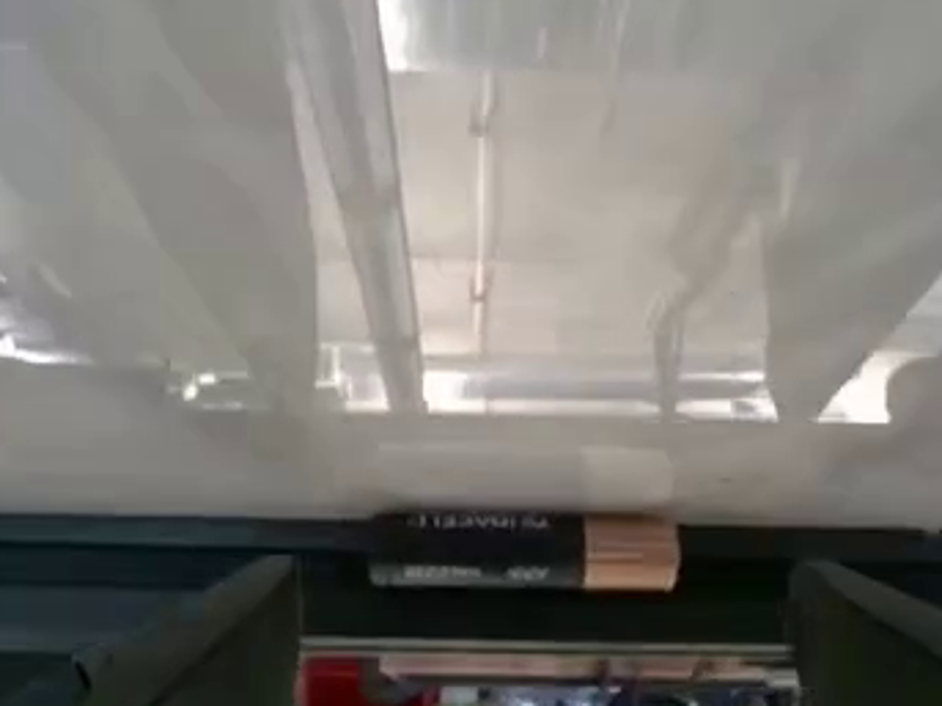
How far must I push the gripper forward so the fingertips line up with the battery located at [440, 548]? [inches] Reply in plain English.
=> Along where the gripper points, the separation between its tips and the battery located at [440, 548] is 0.5 in.
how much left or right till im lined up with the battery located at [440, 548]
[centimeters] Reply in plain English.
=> The left/right gap between the gripper fingers and the battery located at [440, 548] measures 1.5 cm left.
